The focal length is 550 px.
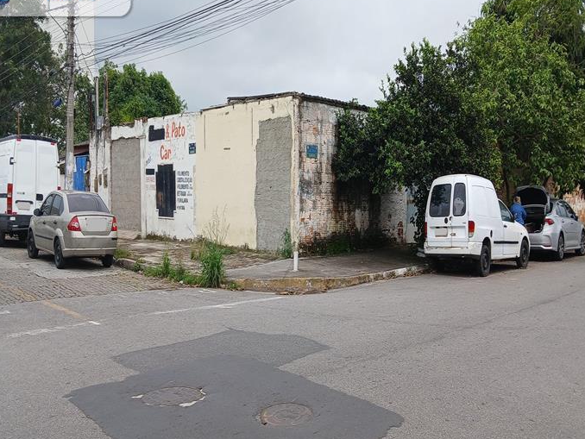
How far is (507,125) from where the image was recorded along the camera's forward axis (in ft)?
55.1

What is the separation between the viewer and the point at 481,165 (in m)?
14.5

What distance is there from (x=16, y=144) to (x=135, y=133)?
436 cm

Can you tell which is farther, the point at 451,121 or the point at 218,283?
the point at 451,121

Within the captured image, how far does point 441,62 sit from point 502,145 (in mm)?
4878

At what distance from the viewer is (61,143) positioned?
3853 centimetres

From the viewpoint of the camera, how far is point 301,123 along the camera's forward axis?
14578 millimetres

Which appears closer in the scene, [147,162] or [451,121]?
[451,121]

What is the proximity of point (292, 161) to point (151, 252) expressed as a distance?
495 centimetres

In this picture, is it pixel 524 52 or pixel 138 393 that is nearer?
pixel 138 393

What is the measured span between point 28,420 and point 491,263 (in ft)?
41.4

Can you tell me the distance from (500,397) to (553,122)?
44.8 ft

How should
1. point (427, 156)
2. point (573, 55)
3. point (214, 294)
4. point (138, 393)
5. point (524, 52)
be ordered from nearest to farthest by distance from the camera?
point (138, 393)
point (214, 294)
point (427, 156)
point (524, 52)
point (573, 55)

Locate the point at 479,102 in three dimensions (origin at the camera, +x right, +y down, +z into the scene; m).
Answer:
(4.86, -3.05, 14.33)

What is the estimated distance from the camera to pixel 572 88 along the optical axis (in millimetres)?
18017

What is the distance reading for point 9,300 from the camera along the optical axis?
381 inches

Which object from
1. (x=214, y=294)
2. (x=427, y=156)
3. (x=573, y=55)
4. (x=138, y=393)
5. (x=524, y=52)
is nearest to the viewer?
(x=138, y=393)

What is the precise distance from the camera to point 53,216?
1362 centimetres

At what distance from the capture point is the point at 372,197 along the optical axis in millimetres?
16610

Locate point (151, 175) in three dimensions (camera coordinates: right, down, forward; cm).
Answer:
(-507, -159, 1997)

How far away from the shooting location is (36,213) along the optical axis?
47.2 ft

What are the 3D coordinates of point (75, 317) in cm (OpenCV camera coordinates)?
(-325, 147, 833)

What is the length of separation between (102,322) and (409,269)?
7918 mm
